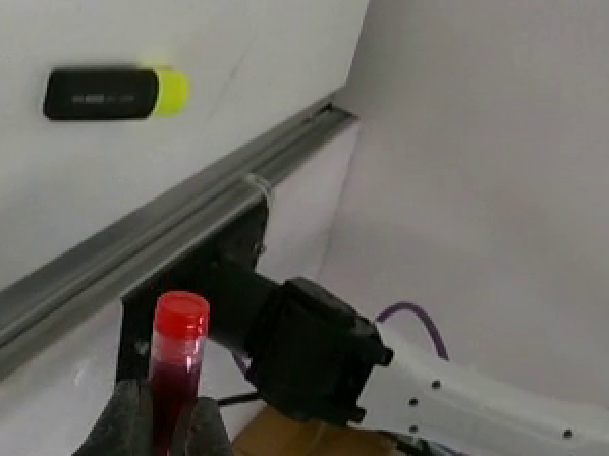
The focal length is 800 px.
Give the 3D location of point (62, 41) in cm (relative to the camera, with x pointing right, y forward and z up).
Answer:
(-11.1, 36.4, 8.5)

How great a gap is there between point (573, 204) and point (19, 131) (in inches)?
21.95

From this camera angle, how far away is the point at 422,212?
0.843 metres

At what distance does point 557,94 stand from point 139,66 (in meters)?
0.439

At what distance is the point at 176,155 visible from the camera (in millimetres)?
514

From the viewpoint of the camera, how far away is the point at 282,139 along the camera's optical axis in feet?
2.318

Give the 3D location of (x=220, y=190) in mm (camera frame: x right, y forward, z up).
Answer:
(-66, 625, 29)

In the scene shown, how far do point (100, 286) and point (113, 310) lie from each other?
20mm

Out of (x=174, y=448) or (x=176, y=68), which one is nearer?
(x=174, y=448)

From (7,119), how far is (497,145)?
1.754ft

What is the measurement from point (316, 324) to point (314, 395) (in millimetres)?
51

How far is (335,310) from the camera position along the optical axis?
0.549m

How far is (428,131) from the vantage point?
2.656 ft

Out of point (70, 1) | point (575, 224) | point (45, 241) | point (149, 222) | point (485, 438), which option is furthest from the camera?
point (575, 224)

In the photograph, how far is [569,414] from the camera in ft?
1.896

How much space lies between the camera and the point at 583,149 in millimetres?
751

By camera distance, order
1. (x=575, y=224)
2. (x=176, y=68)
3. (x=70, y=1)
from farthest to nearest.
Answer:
(x=575, y=224) → (x=176, y=68) → (x=70, y=1)

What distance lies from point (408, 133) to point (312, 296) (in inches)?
12.13

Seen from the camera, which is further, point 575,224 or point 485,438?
point 575,224

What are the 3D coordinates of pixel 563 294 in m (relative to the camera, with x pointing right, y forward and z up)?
(0.248, 0.807, -0.066)

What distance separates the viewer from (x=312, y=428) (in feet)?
2.985

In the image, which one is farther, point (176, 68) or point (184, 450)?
point (176, 68)

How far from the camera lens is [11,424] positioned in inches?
17.41
